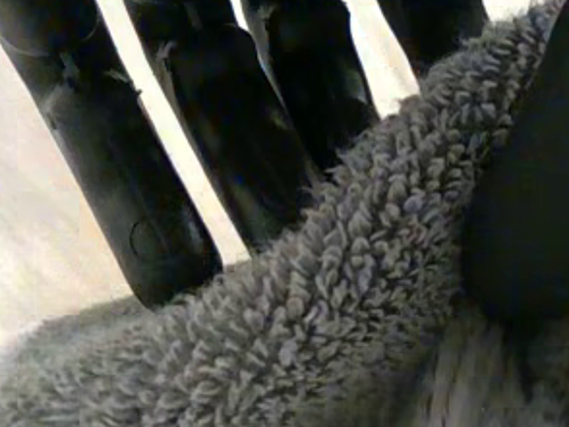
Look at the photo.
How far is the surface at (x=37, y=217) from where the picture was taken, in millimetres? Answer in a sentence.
The surface at (x=37, y=217) lies at roughly 752 millimetres from the camera.
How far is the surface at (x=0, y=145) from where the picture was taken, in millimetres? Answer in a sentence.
The surface at (x=0, y=145) lies at roughly 784 millimetres from the camera.
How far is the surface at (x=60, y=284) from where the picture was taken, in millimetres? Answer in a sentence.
The surface at (x=60, y=284) lies at roughly 723 millimetres from the camera.
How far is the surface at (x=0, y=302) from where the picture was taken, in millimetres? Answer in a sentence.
The surface at (x=0, y=302) lies at roughly 729 millimetres from the camera.
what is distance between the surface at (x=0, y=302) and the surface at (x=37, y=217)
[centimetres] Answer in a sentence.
The 3D distance between the surface at (x=0, y=302) and the surface at (x=37, y=217) comes to 8.6 centimetres.
